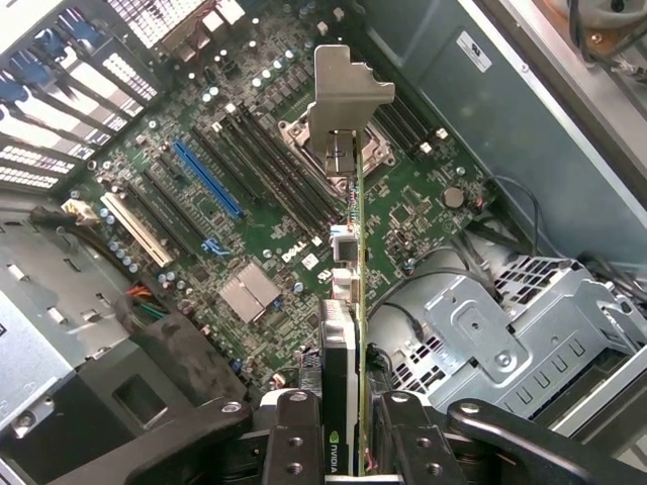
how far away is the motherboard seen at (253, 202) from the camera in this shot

about 38.3 centimeters

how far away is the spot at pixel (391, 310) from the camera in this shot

about 39.8 centimeters

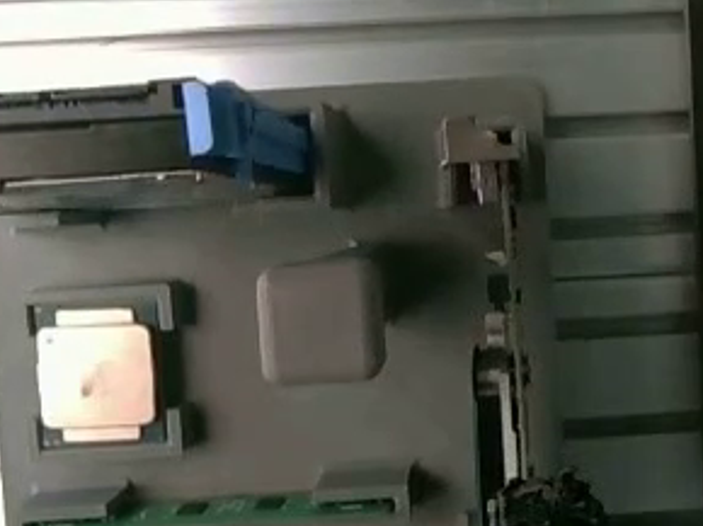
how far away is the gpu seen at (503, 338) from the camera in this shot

about 29.9 centimeters

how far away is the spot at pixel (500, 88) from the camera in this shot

about 36.4 centimeters

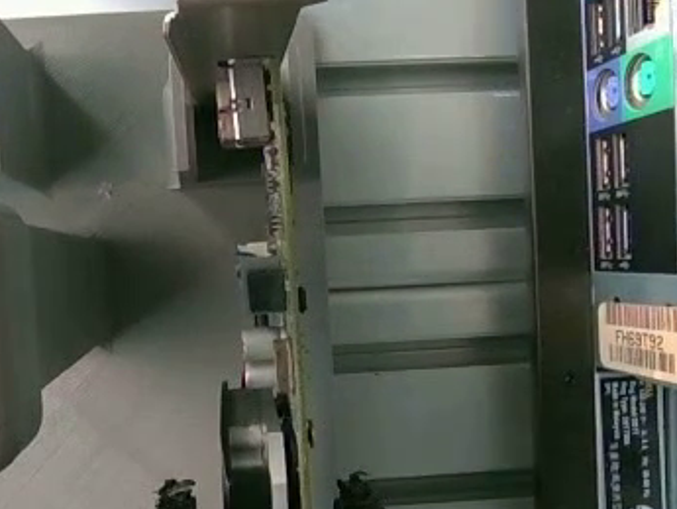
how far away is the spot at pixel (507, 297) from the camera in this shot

about 23.2 centimeters

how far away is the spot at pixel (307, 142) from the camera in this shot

about 22.0 centimeters

